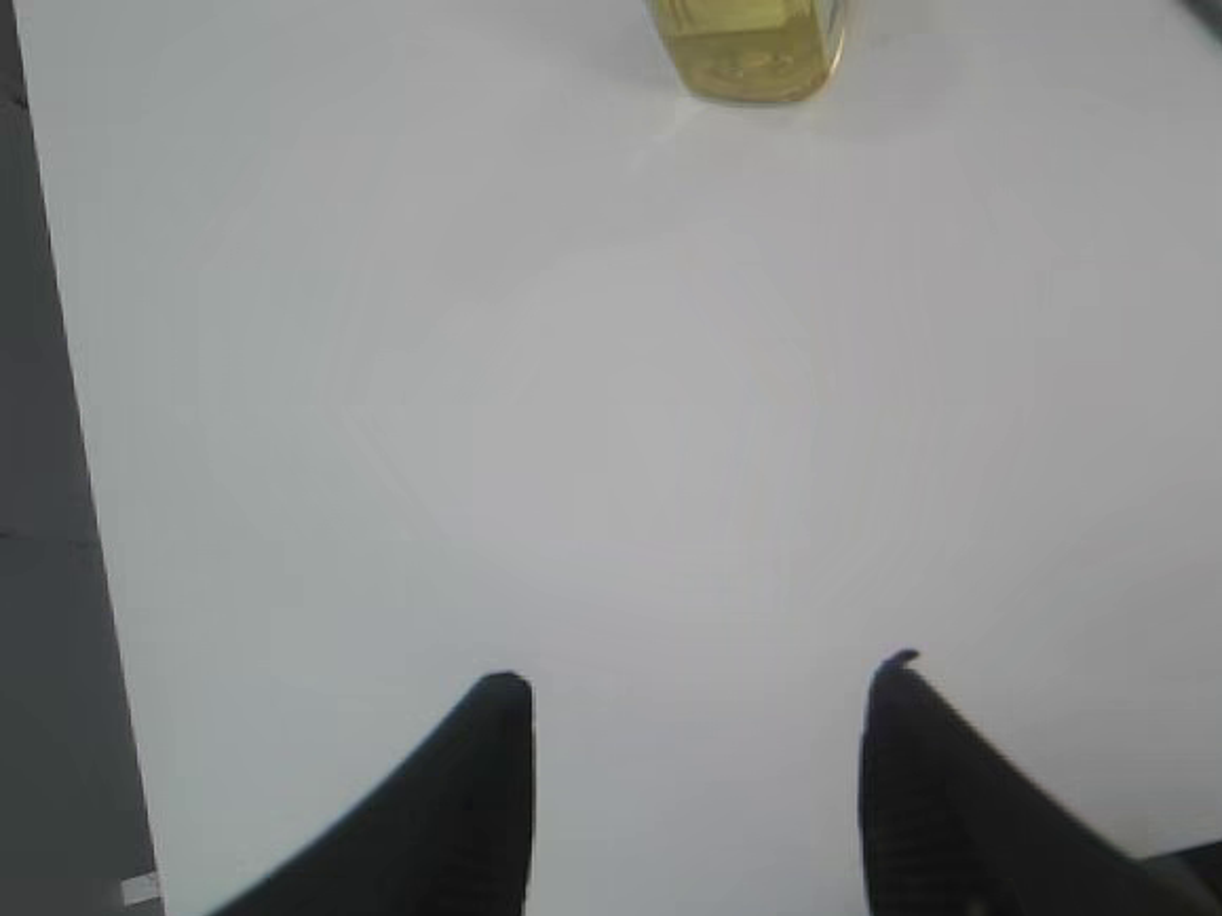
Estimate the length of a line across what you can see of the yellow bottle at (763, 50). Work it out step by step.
True span ≈ 6.0 cm
Endpoints: (670, 50), (838, 50)
Span in pixels = 838 - 670 = 168 px
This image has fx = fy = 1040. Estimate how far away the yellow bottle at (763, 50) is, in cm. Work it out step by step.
Depth = focal length * true span / span in pixels = 1040 * 6.0 / 168 = 37.1 cm
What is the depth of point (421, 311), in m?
0.405
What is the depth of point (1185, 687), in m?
0.327
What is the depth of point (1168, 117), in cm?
35.2
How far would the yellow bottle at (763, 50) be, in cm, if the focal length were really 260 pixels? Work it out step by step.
Depth = focal length * true span / span in pixels = 260 * 6.0 / 168 = 9.3 cm
